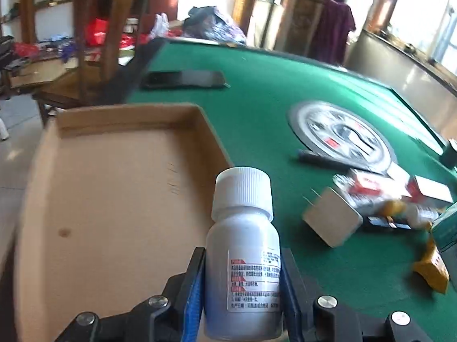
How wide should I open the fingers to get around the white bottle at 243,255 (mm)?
~31 mm
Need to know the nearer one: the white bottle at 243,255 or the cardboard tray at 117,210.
the white bottle
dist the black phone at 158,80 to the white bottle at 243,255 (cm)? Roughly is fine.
~44 cm
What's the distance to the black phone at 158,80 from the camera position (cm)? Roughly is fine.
~43 cm
